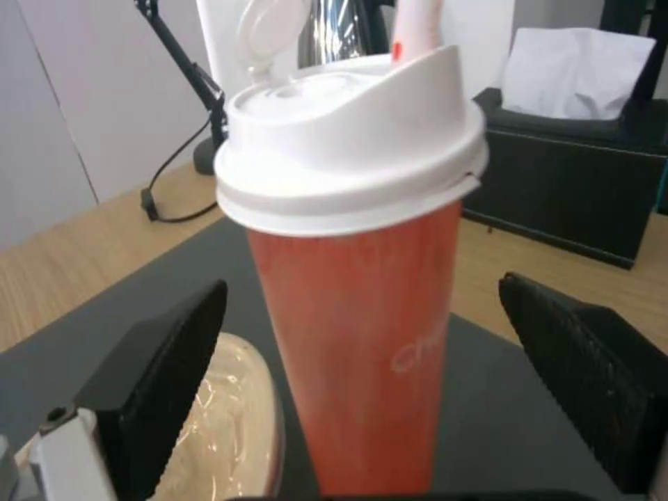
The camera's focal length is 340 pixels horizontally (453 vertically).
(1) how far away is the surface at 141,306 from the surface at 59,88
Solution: 77.3 centimeters
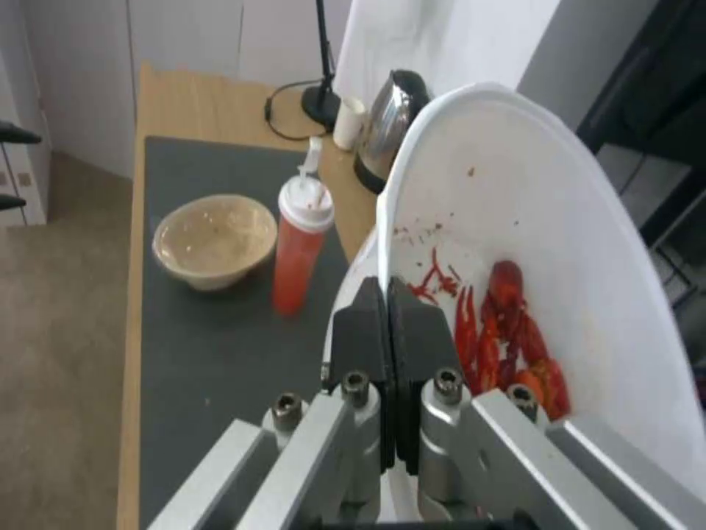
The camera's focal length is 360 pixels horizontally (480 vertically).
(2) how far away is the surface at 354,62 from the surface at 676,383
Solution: 134.9 centimeters
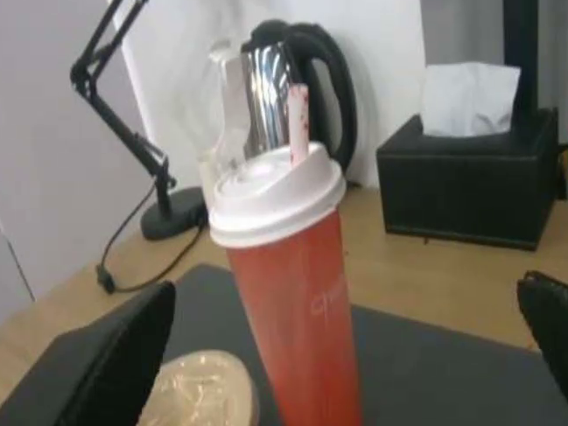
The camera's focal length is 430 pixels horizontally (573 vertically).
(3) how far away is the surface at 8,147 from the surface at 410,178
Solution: 99.7 centimeters
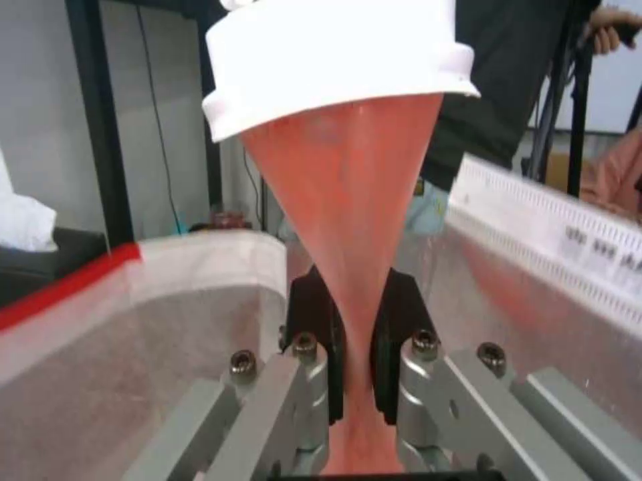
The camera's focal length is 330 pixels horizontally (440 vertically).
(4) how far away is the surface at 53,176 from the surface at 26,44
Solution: 19.2 centimeters
